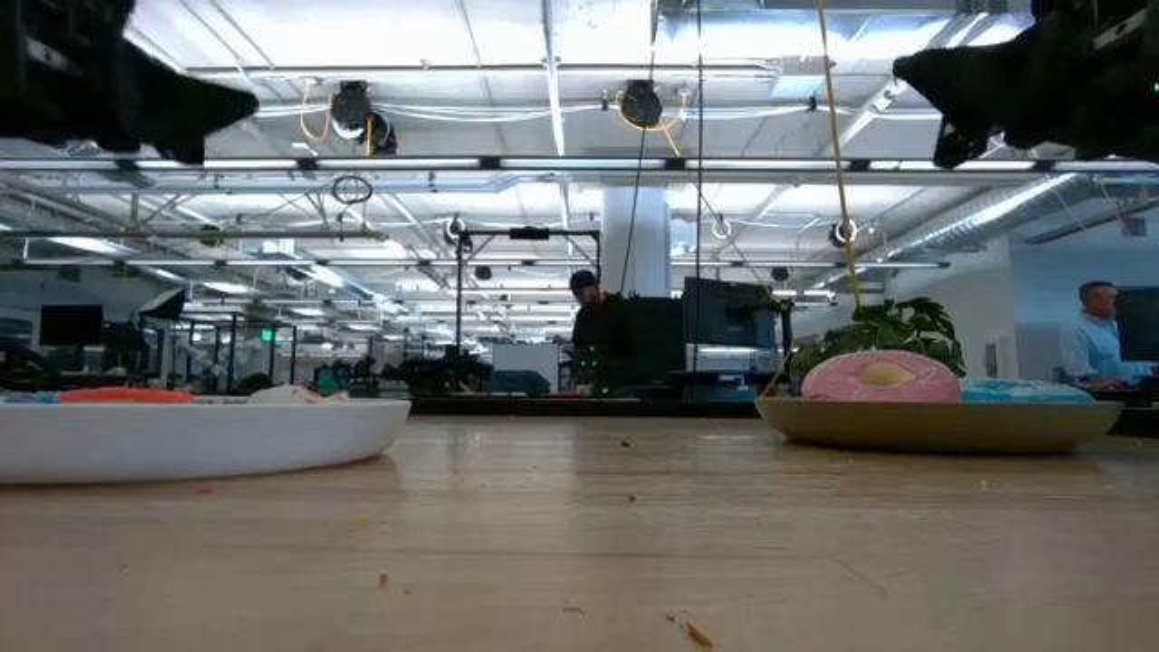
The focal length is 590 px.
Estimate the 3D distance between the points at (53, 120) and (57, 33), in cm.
6.7
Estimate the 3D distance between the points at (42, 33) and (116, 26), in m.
0.057
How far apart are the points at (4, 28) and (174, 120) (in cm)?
8.7
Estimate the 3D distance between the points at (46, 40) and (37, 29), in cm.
0.7
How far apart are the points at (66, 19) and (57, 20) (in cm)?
0.6
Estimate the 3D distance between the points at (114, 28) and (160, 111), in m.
0.088
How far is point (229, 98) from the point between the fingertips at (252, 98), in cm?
1.4
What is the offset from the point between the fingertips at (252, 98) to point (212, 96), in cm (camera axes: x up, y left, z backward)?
-0.3, 1.9, 1.2
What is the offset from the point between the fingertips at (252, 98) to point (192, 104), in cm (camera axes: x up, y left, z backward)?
-0.9, 2.9, 1.5
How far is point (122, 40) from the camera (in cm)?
35.1
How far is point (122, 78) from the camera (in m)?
0.354
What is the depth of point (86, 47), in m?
0.342
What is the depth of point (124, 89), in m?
0.355
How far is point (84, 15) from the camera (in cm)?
36.7
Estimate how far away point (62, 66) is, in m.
0.326
